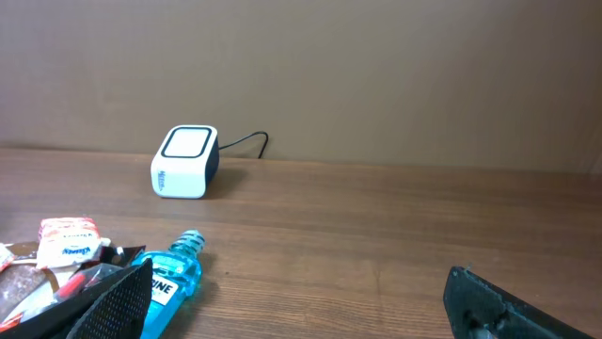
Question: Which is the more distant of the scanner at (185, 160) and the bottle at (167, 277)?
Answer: The scanner, it's more distant.

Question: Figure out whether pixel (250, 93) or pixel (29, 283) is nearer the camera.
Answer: Pretty sure it's pixel (29, 283).

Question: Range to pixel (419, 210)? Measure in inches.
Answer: Estimated at 18.5 inches.

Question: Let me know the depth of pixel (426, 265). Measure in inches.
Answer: 14.3 inches, roughly.

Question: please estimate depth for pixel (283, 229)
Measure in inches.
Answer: That's 16.8 inches.

